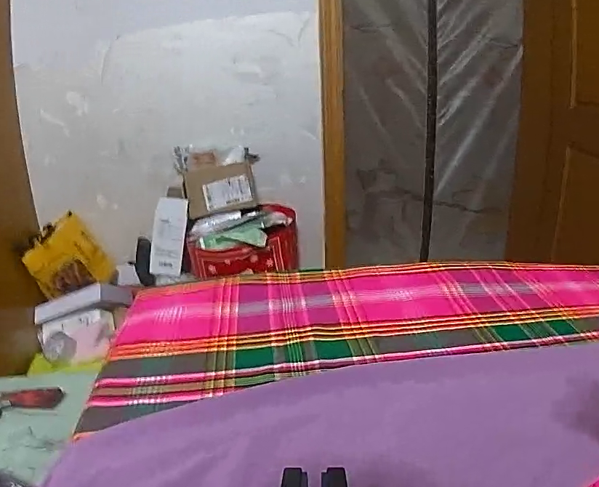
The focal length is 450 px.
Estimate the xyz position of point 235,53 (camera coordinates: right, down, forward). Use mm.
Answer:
(-187, -580, 1248)

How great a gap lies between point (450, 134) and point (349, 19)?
1.933 feet

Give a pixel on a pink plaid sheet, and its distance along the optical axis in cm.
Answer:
[380,304], 52.0 cm

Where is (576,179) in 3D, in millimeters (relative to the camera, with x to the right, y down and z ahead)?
(881, -265, 1251)

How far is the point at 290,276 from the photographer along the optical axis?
1.987 ft

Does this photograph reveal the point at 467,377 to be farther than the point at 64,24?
No

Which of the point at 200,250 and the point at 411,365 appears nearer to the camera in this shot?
the point at 411,365

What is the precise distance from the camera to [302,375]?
369 mm

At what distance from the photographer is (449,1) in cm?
148.5

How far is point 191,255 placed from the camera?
4.015ft

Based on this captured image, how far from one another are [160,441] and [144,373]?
0.115 metres

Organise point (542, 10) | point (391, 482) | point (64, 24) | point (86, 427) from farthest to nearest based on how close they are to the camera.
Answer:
point (542, 10), point (64, 24), point (86, 427), point (391, 482)

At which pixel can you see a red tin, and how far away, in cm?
(249, 249), 115.4 cm

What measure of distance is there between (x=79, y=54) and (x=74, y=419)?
3.716ft

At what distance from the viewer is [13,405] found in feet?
1.770

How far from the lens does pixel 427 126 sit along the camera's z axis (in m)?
1.653

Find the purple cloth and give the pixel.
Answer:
(322,435)

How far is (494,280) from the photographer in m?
0.581

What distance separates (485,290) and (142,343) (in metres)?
0.431

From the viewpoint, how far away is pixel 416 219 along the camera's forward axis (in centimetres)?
177.8
